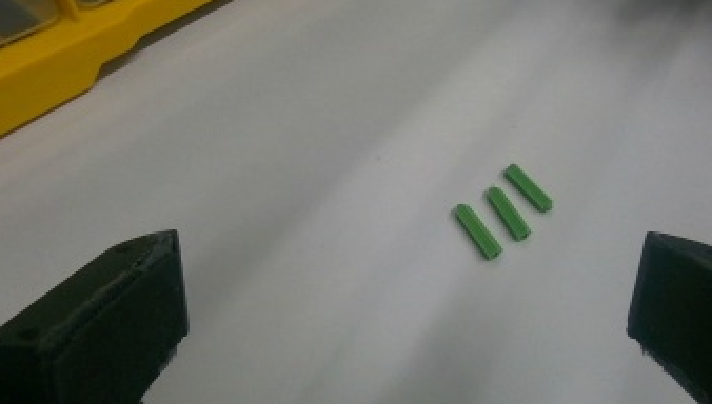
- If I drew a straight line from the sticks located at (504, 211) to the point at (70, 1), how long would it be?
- 0.198 m
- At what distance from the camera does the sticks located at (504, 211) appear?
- 0.186 m
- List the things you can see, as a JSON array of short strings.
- ["green sticks", "yellow container", "dark gripper fingers", "pale surface"]
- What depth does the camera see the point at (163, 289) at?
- 0.078 m
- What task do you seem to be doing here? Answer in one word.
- Picking
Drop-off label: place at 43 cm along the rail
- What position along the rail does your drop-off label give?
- The label gives 43 cm along the rail.
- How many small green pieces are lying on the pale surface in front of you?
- There are three small green pieces.
